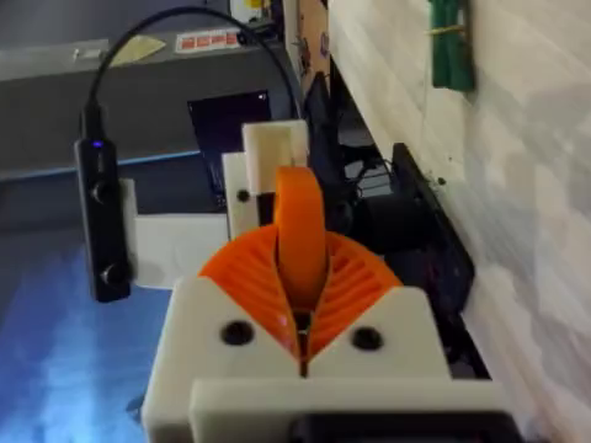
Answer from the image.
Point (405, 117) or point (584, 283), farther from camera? Point (405, 117).
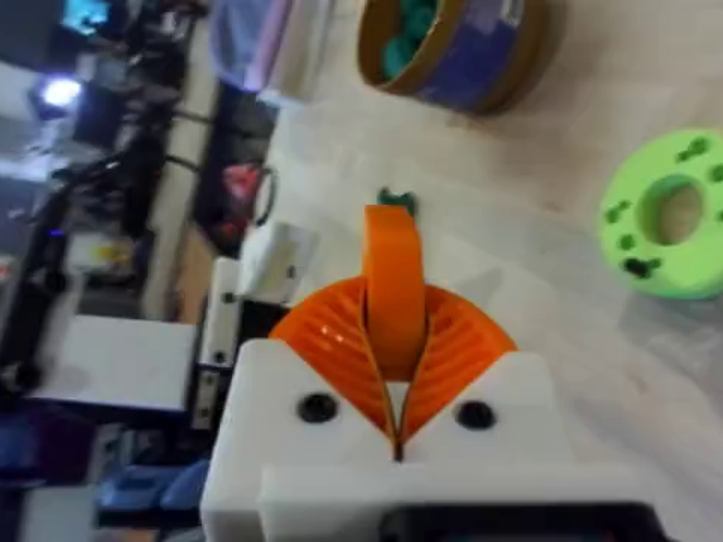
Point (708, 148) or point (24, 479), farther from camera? Point (24, 479).
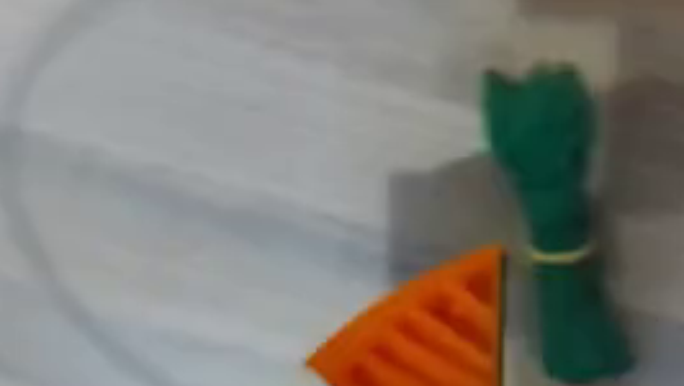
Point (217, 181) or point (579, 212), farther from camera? Point (217, 181).
